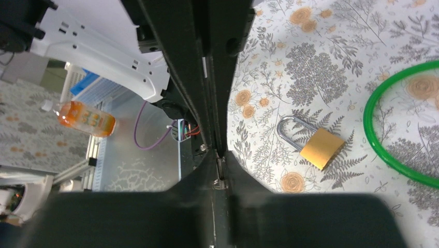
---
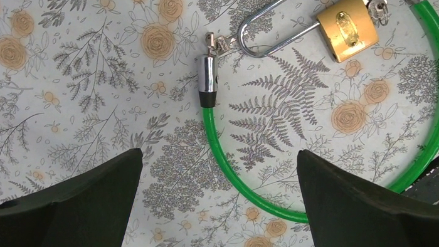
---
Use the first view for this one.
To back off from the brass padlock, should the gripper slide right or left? left
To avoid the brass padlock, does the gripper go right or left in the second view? left
